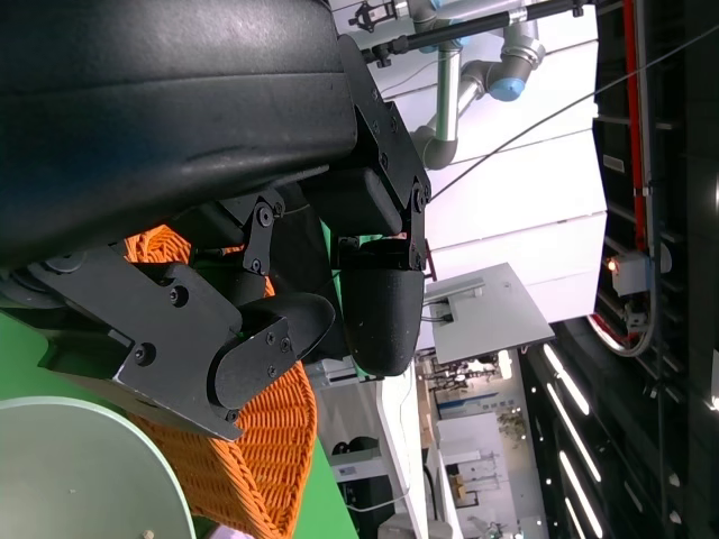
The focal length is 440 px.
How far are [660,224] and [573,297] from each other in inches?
104.42

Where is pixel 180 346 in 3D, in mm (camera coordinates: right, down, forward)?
(-35, 14, 81)

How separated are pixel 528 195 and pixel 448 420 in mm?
4087

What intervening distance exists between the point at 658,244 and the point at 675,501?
2628mm

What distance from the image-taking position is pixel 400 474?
117.9 centimetres

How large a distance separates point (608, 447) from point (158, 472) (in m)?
6.318

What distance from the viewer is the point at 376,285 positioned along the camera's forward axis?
0.138 metres

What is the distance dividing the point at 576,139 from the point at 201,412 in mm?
2273

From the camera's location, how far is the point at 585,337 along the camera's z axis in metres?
5.572

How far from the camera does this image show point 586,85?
1.885m

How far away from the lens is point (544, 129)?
6.600 feet

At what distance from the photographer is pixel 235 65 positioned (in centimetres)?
6.5

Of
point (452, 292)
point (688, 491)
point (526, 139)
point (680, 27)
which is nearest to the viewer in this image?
point (452, 292)

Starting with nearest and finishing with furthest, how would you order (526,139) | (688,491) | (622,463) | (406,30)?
(406,30) → (526,139) → (688,491) → (622,463)

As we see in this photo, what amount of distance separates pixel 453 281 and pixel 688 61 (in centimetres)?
344.9

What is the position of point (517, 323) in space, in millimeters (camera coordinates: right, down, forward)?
(473, 168, 1383)

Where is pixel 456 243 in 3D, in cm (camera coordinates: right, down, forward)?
(44.1, -13.4, 216.9)

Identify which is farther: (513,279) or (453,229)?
(453,229)

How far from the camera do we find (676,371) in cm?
453.3

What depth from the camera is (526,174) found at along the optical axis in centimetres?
207.1

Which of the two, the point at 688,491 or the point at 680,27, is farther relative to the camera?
the point at 688,491

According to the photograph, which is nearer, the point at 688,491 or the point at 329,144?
the point at 329,144

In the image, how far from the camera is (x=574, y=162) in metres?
2.045
